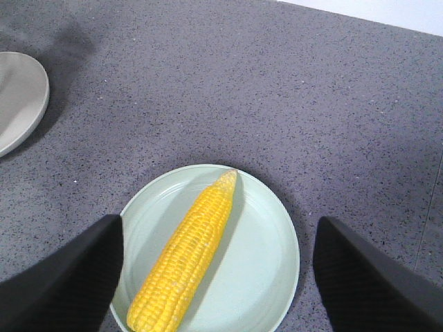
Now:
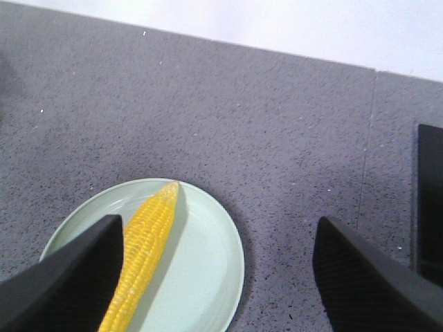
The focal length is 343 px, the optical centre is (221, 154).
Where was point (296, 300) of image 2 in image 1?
hidden
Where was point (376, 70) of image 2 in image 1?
out of view
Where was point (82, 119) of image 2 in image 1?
[144, 91]
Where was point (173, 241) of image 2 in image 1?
[229, 228]
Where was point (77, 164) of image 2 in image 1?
[140, 139]
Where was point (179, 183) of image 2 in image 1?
[237, 172]
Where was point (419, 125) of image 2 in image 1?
out of view
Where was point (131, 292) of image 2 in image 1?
[191, 281]
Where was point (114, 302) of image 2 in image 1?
[176, 290]
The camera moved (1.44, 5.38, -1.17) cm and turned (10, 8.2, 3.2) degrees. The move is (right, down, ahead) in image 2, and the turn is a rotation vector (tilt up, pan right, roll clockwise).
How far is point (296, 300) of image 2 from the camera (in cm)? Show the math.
In image 1: hidden, so can't triangulate
Depth ≈ 33.5 cm
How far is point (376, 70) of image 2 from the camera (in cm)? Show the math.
In image 1: out of view, so can't triangulate
Depth ≈ 54.4 cm
